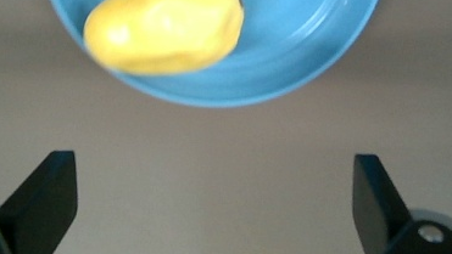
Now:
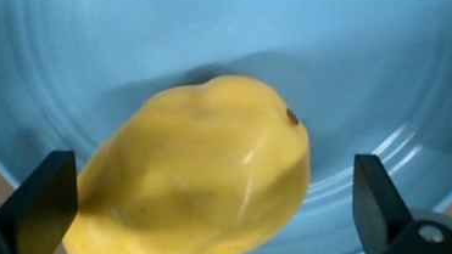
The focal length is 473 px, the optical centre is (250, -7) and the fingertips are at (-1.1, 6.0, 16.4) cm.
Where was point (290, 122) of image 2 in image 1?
[239, 3]
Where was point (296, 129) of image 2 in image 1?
[241, 8]
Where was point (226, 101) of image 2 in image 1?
out of view
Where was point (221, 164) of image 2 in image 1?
[196, 10]
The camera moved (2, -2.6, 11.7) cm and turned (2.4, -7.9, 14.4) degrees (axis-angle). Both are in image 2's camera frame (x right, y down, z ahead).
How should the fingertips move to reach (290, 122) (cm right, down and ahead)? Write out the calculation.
Match in image 1: (239, 3)
Lens distortion: small
Without the rotation = (239, 3) rotated by (-2.4, 7.9, -14.4) degrees = (309, 17)
Parallax in y = 17 - 122 = -105 px
Pixels from centre = 17 - (-7) = 24 px
Depth = (focal length * move down - pixels from centre * move ahead) / parallax = (473 * (-2.6) - 24 * 11.7) / (-105) = (-1229.8 - 280.8) / (-105) = -1510.6 / (-105) = 14.4 cm
Right of the camera = (x - centre x) * depth / focal length = (290 - 250) * 14.4 / 473 = 1.2 cm
Down from the camera = (y - centre y) * depth / focal length = (122 - (-7)) * 14.4 / 473 = 3.9 cm
Offset = (right, down, depth) - fingertips = (1.2, 3.9, 14.4) - (-1.1, 6.0, 16.4) = (2.3, -2.1, -2.0) cm
Between the fingers? no
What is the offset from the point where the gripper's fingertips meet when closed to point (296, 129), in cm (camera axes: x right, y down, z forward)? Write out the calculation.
Match in image 1: (241, 8)
Lens distortion: small
Without the rotation = (241, 8) rotated by (-2.4, 7.9, -14.4) degrees = (312, 21)
Parallax in y = 21 - 129 = -108 px
Pixels from centre = 21 - (-7) = 28 px
Depth = (focal length * move down - pixels from centre * move ahead) / parallax = (473 * (-2.6) - 28 * 11.7) / (-108) = (-1229.8 - 327.6) / (-108) = -1557.4 / (-108) = 14.4 cm
Right of the camera = (x - centre x) * depth / focal length = (296 - 250) * 14.4 / 473 = 1.4 cm
Down from the camera = (y - centre y) * depth / focal length = (129 - (-7)) * 14.4 / 473 = 4.1 cm
Offset = (right, down, depth) - fingertips = (1.4, 4.1, 14.4) - (-1.1, 6.0, 16.4) = (2.5, -1.9, -2.0) cm
Between the fingers? no
